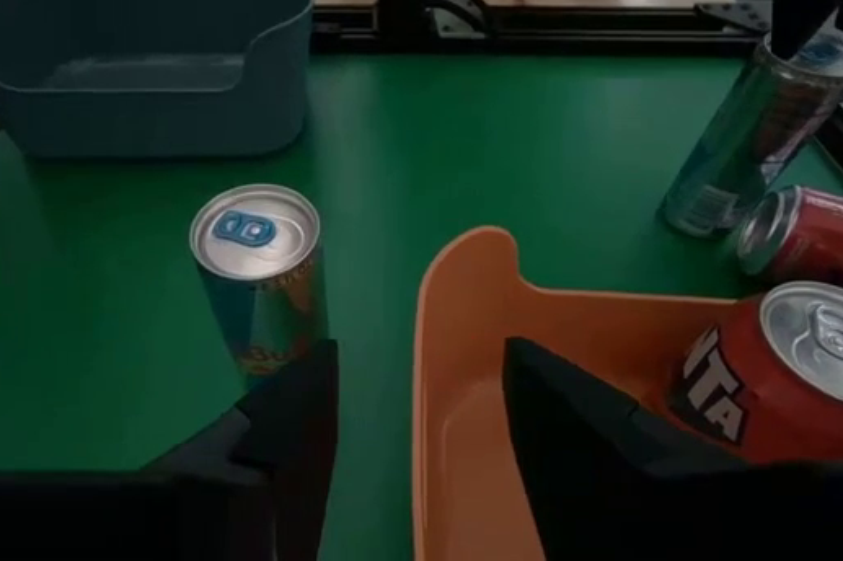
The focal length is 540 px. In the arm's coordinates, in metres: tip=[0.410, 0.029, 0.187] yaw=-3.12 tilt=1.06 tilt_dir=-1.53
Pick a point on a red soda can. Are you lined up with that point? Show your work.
Red soda can: at (770, 364)
Going straight down, the gripper lands: below the picture
Gap right in the picture ≈ 0.135 m
Gap up in the picture ≈ 0.041 m
Picture right, in the arm's axes = (cos(yaw), sin(yaw)) = (cos(-3.12), sin(-3.12)) = (-1.000, -0.022)
Picture up, in the arm's axes = (-sin(yaw), cos(yaw)) = (0.022, -1.000)
Move = gap right × picture right + gap up × picture up = 0.135 × (-1.000, -0.022) + 0.041 × (0.022, -1.000) = (-0.134, -0.044) m
New position = tip + move = (0.410, 0.029) + (-0.134, -0.044) = (0.276, -0.015) m
Length of the move = √((-0.134)² + (-0.044)²) = 0.141 m
Lined up (within 0.02 m)? 0.141 ≥ 0.02, so no
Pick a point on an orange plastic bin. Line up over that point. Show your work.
Orange plastic bin: at (460, 397)
Going straight down, the gripper lands: below the picture
Gap right in the picture ≈ 0.043 m
Gap up in the picture ≈ 0.086 m
Picture right, in the arm's axes = (cos(yaw), sin(yaw)) = (cos(-3.12), sin(-3.12)) = (-1.000, -0.022)
Picture up, in the arm's axes = (-sin(yaw), cos(yaw)) = (0.022, -1.000)
Move = gap right × picture right + gap up × picture up = 0.043 × (-1.000, -0.022) + 0.086 × (0.022, -1.000) = (-0.041, -0.087) m
New position = tip + move = (0.410, 0.029) + (-0.041, -0.087) = (0.369, -0.058) m
Length of the move = √((-0.041)² + (-0.087)²) = 0.096 m
Lined up to begin with (within 0.02 m)? 0.096 ≥ 0.02, so no
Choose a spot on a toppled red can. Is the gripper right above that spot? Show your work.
Toppled red can: at (811, 229)
Going straight down, the gripper lands: below the picture
Gap right in the picture ≈ 0.260 m
Gap up in the picture ≈ 0.171 m
Picture right, in the arm's axes = (cos(yaw), sin(yaw)) = (cos(-3.12), sin(-3.12)) = (-1.000, -0.022)
Picture up, in the arm's axes = (-sin(yaw), cos(yaw)) = (0.022, -1.000)
Move = gap right × picture right + gap up × picture up = 0.260 × (-1.000, -0.022) + 0.171 × (0.022, -1.000) = (-0.256, -0.177) m
New position = tip + move = (0.410, 0.029) + (-0.256, -0.177) = (0.154, -0.148) m
Length of the move = √((-0.256)² + (-0.177)²) = 0.311 m
Lined up (within 0.02 m)? 0.311 ≥ 0.02, so no
